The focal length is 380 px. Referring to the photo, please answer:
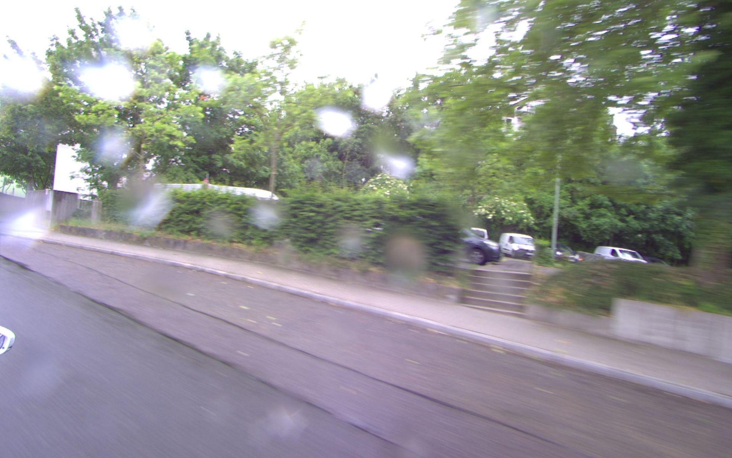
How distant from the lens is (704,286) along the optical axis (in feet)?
23.2

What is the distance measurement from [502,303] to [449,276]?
1.64 metres

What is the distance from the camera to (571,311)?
7700 millimetres

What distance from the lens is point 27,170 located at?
36.8 m

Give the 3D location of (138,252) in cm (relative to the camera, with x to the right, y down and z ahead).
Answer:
(-744, 40, 1221)

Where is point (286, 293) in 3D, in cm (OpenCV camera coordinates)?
(-188, 120, 867)

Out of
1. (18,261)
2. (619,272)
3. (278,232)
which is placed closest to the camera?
(619,272)

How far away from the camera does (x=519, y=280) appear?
30.9 feet

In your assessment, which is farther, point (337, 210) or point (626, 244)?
point (626, 244)

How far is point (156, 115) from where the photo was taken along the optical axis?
51.5ft

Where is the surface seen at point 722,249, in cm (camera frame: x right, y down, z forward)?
(654, 19, 694)

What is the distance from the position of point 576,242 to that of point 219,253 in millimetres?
31021

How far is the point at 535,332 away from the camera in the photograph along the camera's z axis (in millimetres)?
7126

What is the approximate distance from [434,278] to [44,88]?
80.4ft

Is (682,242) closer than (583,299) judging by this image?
No

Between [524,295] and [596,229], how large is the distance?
2574 centimetres

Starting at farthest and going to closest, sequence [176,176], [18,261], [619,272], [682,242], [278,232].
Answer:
[682,242]
[176,176]
[278,232]
[18,261]
[619,272]

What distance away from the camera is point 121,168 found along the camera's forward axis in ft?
68.7

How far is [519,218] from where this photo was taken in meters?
29.8

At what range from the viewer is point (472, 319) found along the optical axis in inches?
299

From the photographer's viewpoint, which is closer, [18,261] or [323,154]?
[18,261]

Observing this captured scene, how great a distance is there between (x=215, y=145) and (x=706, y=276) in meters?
22.9

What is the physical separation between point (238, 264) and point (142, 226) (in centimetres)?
721
